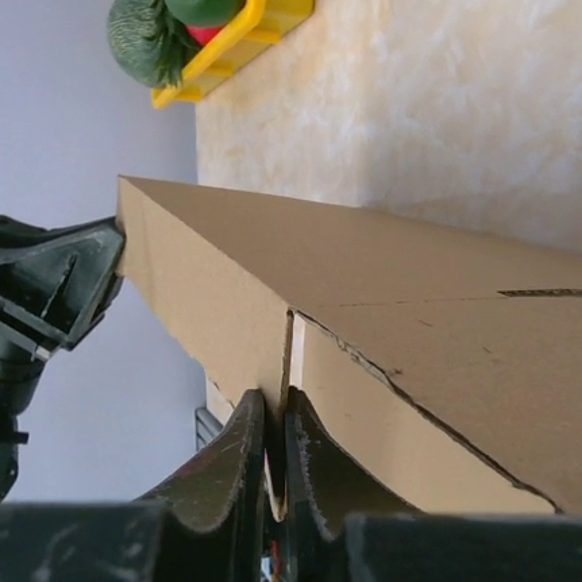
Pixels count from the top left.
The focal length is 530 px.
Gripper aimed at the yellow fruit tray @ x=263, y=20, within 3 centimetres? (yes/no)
No.

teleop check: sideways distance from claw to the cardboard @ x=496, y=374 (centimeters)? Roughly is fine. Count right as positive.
+4

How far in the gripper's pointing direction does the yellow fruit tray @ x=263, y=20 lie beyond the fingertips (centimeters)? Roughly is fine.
40

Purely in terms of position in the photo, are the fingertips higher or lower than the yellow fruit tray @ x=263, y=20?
Lower.

